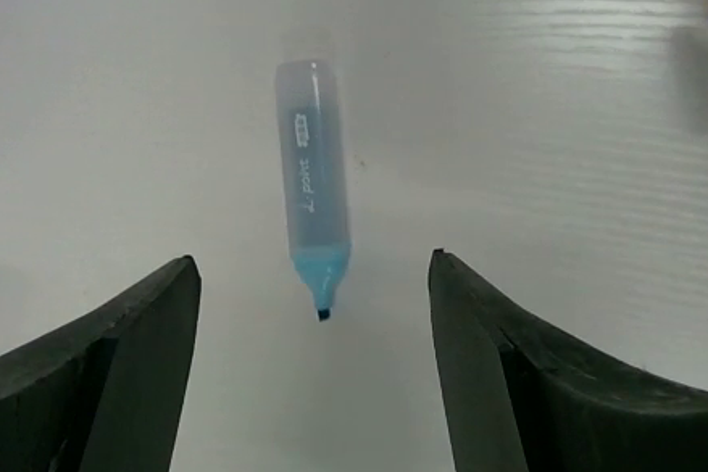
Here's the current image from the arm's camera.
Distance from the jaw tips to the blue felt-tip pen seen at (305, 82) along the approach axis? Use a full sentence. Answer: To be level with the blue felt-tip pen seen at (305, 82), the gripper must still advance 11.6 cm.
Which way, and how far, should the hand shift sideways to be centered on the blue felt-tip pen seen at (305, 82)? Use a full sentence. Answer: The lateral shift required before the jaws line up with the blue felt-tip pen seen at (305, 82) is 0.6 cm left.
